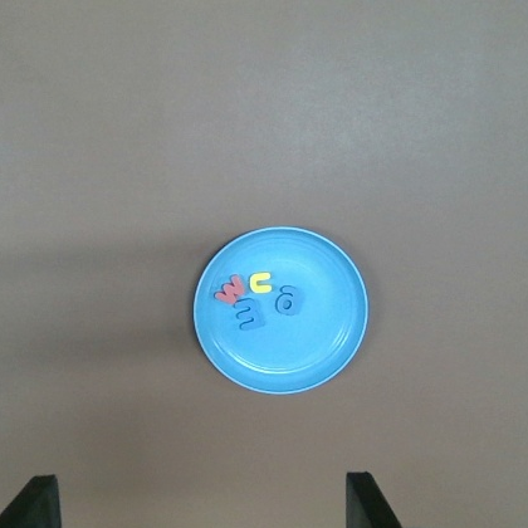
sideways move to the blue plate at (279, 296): 0.06 m right.
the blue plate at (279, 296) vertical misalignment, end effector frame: 0.02 m up.
